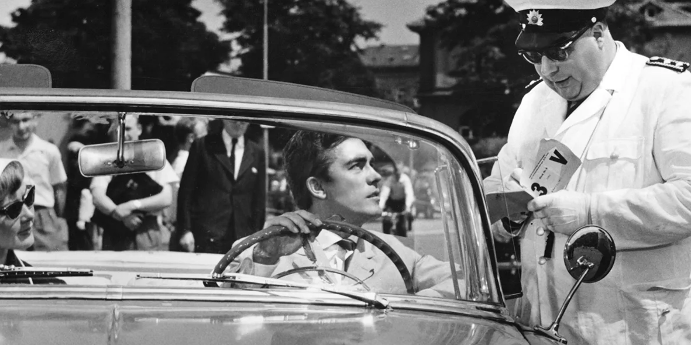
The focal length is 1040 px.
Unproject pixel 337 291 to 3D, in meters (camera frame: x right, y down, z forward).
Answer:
(-0.02, 0.27, 2.35)

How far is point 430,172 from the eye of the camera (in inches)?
106

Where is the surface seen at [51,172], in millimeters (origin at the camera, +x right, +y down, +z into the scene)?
(-812, 1, 2880)

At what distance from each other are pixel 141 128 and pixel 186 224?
466mm

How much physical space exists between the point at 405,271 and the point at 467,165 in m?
0.31

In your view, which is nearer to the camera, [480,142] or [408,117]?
[408,117]

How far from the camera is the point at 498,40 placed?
4.71 meters

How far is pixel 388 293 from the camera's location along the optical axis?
2.45 metres

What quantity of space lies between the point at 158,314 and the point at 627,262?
159 cm

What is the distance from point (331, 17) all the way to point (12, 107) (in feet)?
7.74

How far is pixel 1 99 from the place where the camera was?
247cm

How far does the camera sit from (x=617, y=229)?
306cm

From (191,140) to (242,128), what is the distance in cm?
17

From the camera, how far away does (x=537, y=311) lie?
3.37 meters

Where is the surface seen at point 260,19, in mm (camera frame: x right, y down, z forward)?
(-390, -704, 4777)

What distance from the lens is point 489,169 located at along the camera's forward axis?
13.6ft

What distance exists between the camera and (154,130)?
268cm

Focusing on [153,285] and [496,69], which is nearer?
[153,285]

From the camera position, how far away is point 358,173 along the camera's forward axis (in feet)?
8.86

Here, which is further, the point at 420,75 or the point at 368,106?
the point at 420,75

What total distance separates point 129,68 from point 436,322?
2579 millimetres
